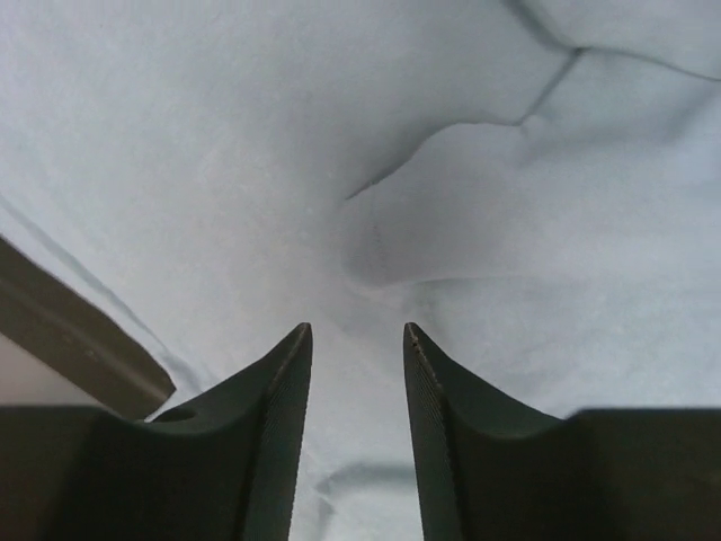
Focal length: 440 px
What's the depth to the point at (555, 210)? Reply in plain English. I'd estimate 15.9 centimetres.
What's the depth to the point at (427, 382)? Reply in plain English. That's 9.3 centimetres.
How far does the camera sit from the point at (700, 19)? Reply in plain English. Estimated at 11.9 centimetres.
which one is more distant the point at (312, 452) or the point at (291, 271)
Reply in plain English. The point at (312, 452) is deeper.
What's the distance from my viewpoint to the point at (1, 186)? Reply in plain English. I'd estimate 24.4 centimetres.
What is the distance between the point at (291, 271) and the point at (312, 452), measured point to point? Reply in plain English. Approximately 14.5 centimetres.
